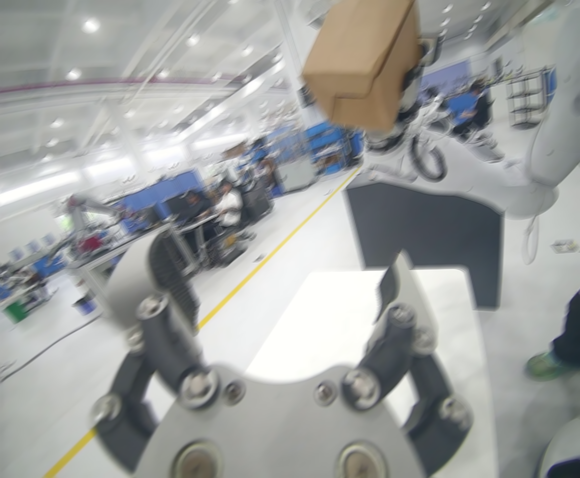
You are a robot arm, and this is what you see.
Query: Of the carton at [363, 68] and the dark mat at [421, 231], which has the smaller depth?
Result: carton
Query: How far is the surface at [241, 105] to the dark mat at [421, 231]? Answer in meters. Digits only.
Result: 7.12
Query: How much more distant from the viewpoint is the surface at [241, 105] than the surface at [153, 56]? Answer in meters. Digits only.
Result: 2.48
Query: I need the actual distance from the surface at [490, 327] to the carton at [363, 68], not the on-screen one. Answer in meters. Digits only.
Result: 1.61
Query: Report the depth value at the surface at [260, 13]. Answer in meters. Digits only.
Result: 4.21
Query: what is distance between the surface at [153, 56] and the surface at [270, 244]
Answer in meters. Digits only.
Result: 4.60
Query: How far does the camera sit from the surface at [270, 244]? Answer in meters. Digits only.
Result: 3.26
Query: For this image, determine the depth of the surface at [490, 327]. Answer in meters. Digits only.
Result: 1.15
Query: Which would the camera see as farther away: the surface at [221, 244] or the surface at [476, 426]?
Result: surface at [221, 244]
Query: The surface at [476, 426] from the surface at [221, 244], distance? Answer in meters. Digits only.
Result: 3.13
